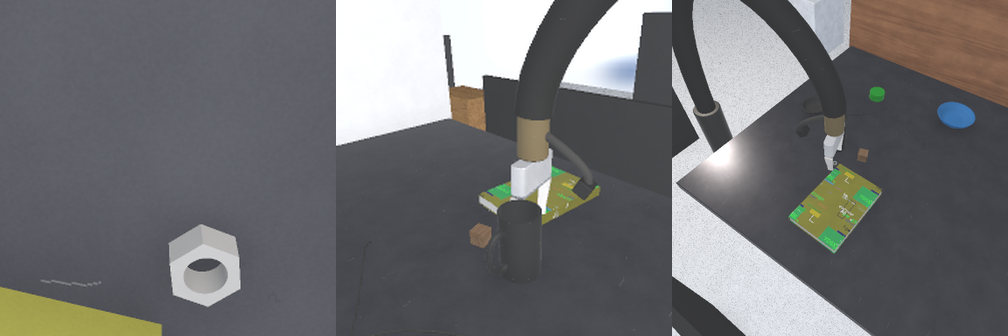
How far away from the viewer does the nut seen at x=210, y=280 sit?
13.7 cm
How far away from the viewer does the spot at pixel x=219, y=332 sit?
14.7 cm
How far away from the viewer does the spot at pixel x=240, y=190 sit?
13.1 cm
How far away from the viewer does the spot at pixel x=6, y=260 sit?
13.7 cm
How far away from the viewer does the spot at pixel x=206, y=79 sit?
12.0 cm
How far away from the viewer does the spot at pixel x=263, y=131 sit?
12.5 cm
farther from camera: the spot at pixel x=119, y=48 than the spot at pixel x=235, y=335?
no
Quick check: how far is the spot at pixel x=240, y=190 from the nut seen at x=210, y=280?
1.9 cm
